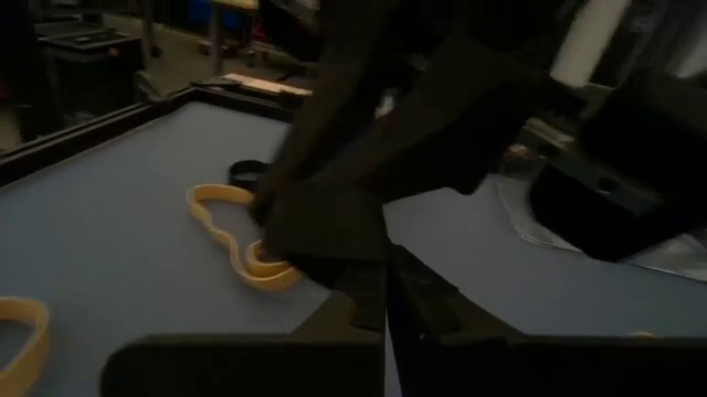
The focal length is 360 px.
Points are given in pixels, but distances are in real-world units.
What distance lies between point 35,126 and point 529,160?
198.0 cm

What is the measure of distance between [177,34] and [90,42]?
83.71 inches

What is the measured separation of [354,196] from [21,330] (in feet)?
0.734

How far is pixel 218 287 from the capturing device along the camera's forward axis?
25.3cm

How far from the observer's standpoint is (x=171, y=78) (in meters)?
2.858

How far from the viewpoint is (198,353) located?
3.5 centimetres

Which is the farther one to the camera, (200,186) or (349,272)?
(200,186)

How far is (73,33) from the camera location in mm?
1850

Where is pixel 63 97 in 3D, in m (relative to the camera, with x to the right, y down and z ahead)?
(-1.482, -0.527, 1.791)

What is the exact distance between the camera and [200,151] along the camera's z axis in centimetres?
41.8

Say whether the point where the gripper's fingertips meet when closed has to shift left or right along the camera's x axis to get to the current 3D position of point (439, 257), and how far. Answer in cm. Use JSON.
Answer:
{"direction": "right", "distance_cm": 6.6}

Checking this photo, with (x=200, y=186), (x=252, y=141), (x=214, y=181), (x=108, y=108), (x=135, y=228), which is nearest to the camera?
(x=135, y=228)

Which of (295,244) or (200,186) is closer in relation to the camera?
(295,244)

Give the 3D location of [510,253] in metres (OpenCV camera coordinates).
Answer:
(0.155, 0.052, 0.356)

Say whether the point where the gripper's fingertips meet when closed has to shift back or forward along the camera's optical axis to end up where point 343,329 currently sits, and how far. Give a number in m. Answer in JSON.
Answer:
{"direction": "back", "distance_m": 0.050}

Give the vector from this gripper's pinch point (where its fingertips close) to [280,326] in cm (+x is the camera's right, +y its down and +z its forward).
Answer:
(-6.0, 6.4, 12.5)

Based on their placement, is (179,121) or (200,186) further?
(179,121)

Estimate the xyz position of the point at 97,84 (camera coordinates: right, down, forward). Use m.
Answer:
(-1.321, -0.600, 1.809)

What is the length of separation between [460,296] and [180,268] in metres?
0.243

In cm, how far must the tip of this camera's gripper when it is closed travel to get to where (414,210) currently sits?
28.8

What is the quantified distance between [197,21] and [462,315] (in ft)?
13.433

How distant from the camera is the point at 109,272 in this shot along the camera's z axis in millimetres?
246

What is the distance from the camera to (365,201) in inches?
4.08

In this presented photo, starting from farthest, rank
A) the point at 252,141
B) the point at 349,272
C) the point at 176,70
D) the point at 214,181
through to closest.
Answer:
the point at 176,70
the point at 252,141
the point at 214,181
the point at 349,272

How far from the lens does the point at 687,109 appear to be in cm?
9.5

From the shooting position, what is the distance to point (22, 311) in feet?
0.657

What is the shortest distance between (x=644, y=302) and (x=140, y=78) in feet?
2.119
